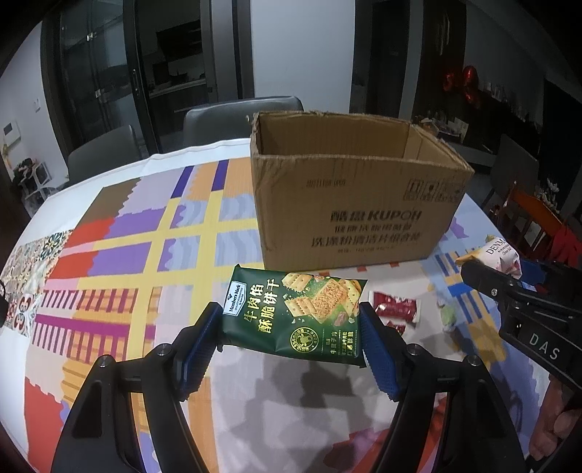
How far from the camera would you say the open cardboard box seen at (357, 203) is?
7.6 inches.

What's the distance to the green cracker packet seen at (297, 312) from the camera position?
4.4 inches.

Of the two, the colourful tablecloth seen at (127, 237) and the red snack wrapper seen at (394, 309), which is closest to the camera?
The red snack wrapper.

